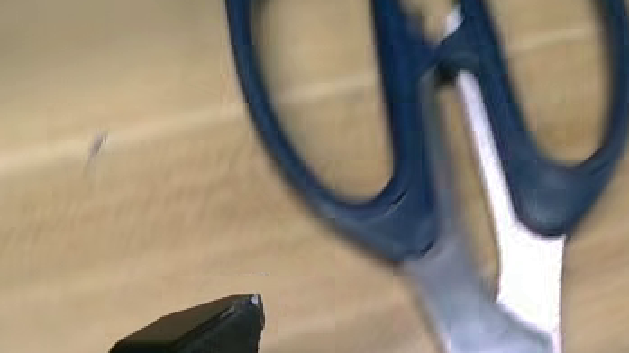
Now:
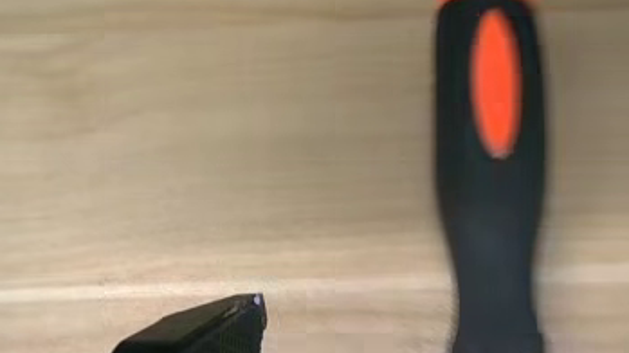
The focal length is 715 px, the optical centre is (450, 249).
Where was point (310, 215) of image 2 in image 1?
out of view
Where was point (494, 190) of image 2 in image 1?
out of view
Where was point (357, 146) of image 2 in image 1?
out of view
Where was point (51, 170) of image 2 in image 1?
out of view
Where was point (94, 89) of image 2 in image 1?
out of view
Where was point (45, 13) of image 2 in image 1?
out of view
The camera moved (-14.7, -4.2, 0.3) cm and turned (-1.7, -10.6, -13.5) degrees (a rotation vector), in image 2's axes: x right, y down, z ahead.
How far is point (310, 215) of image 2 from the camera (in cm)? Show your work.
Match in image 1: out of view, so can't triangulate
Depth by eye ≈ 16.8 cm
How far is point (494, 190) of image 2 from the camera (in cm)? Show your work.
Match in image 1: out of view, so can't triangulate
Depth by eye ≈ 15.1 cm
